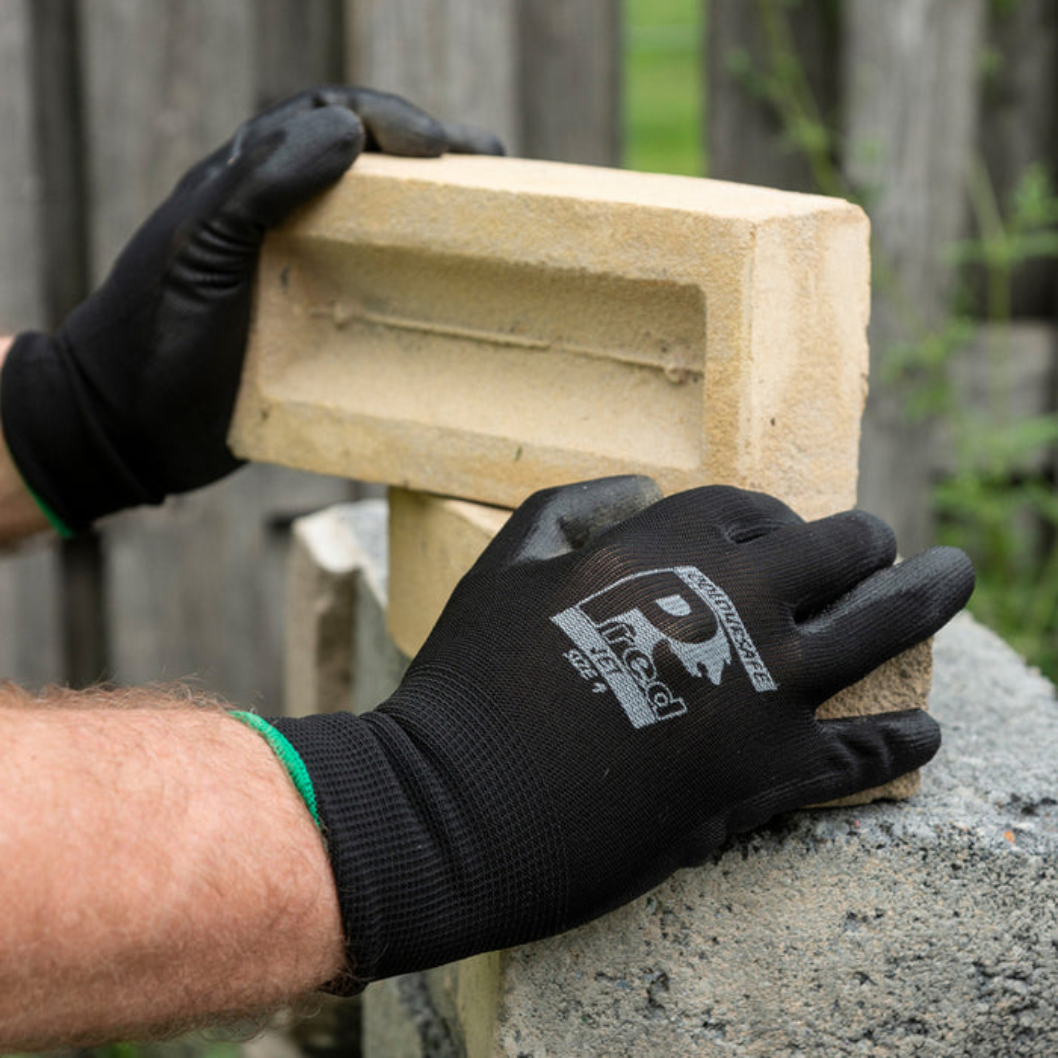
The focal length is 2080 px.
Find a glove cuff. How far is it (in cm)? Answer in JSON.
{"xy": [430, 832], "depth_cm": 62.9}
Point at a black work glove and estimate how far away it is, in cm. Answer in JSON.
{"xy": [611, 714], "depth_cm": 64.0}
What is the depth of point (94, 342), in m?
0.853
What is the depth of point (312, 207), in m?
0.786
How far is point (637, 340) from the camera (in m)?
0.746
